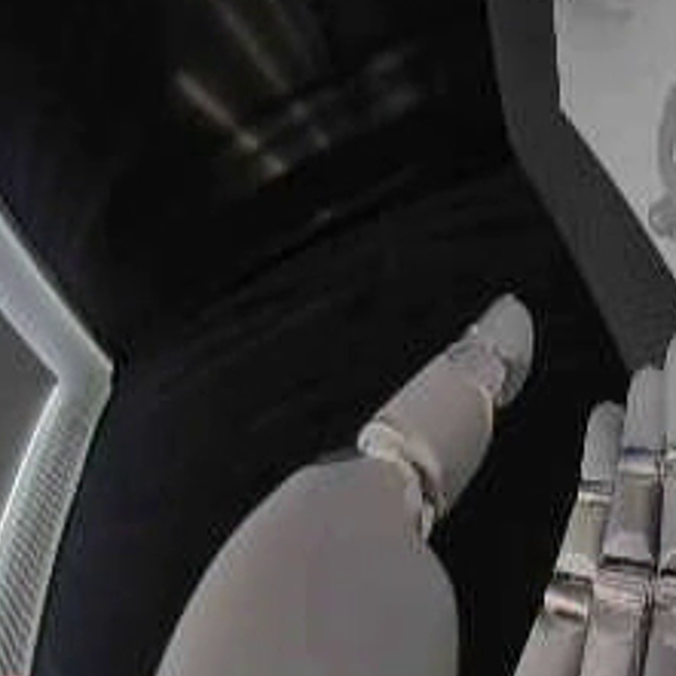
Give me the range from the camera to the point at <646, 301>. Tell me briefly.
Close to 0.279 m.
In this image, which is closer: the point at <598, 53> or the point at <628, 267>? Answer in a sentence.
That's the point at <598, 53>.
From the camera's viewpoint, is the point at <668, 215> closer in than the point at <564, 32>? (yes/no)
Yes.
